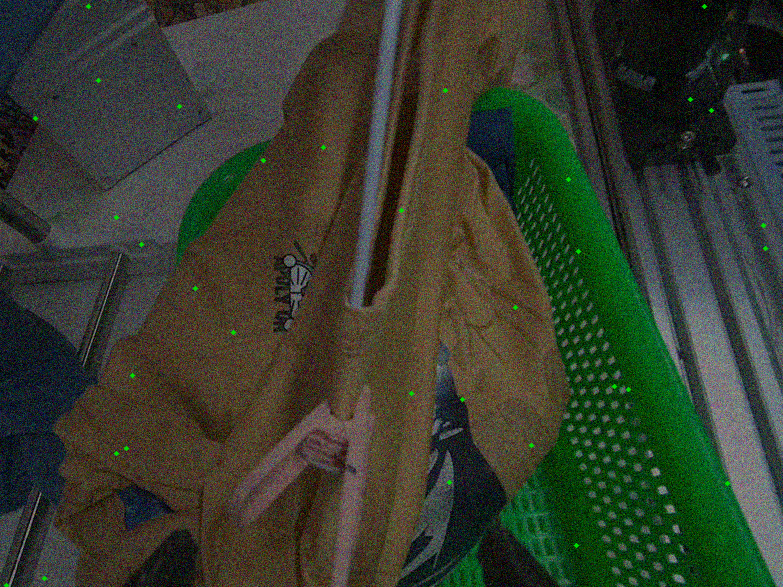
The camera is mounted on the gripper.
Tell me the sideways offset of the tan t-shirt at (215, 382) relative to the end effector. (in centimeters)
Left by 7.0 cm
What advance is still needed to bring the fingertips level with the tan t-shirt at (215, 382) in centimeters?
12.5 cm
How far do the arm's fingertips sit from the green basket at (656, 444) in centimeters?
16.4 cm
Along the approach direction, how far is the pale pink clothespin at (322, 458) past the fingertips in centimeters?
3.4 cm
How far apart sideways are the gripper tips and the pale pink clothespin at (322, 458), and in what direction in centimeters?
Left by 0.7 cm
